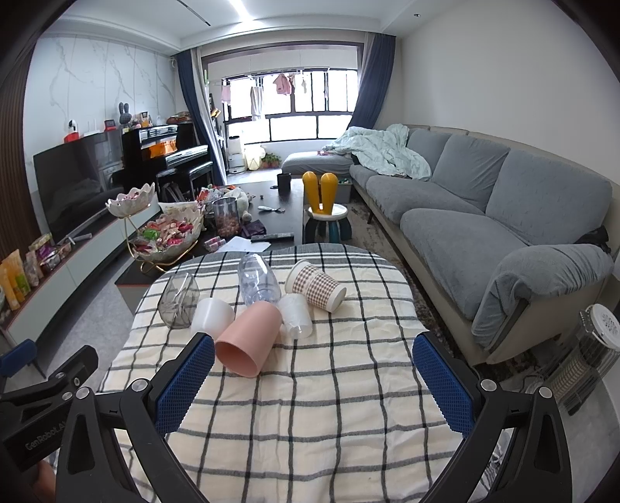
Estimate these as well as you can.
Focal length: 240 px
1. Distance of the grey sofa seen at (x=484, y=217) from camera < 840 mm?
no
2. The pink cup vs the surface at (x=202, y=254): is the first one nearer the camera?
yes
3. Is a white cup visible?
yes
